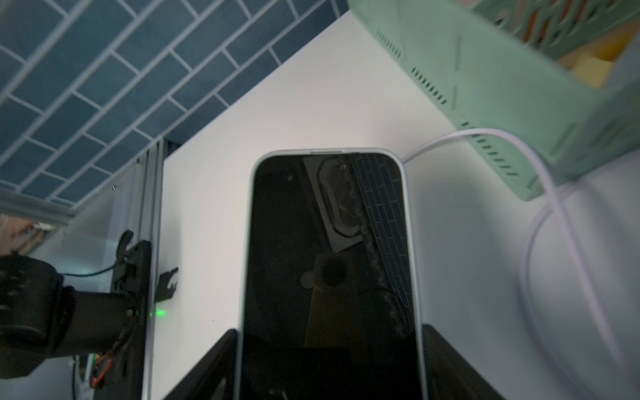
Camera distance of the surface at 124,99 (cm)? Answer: 36.9
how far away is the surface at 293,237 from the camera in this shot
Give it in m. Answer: 0.091
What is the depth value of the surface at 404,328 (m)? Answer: 0.079
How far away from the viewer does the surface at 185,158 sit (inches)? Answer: 14.8
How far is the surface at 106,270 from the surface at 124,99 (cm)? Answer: 25.9
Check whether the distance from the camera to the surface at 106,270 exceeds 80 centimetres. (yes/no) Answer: no
